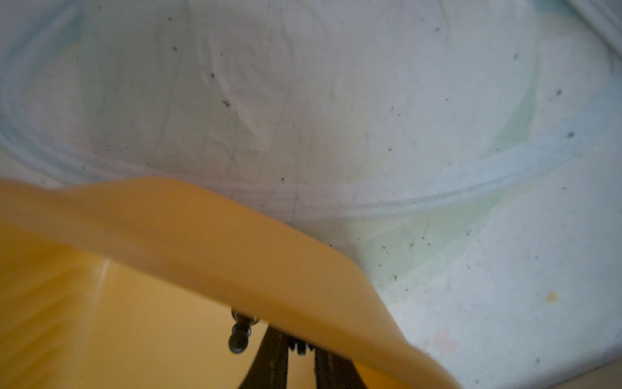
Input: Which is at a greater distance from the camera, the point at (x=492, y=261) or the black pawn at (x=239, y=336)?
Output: The point at (x=492, y=261) is the more distant one.
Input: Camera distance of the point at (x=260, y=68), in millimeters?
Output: Looks like 92 millimeters.
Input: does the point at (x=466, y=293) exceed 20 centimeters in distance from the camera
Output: no
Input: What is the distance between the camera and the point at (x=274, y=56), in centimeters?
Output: Depth: 9.1 centimeters.
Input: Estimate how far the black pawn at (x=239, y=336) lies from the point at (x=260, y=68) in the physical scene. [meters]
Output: About 0.105 meters, straight-line.
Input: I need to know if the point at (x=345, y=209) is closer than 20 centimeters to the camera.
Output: yes
